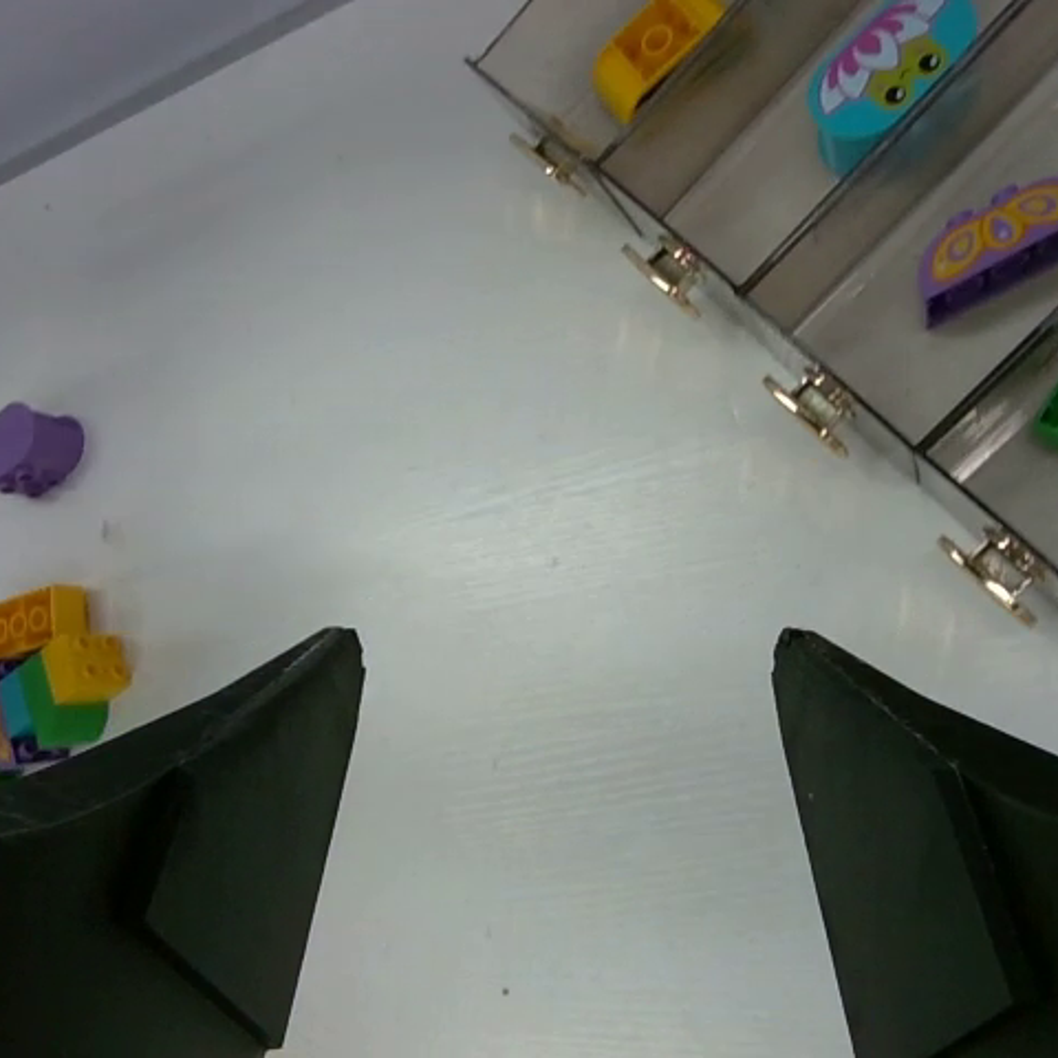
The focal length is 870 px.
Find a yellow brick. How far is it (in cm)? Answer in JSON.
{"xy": [89, 671], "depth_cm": 44.2}
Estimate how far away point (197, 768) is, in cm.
8.8
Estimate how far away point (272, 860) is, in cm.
10.8
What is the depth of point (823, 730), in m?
0.120
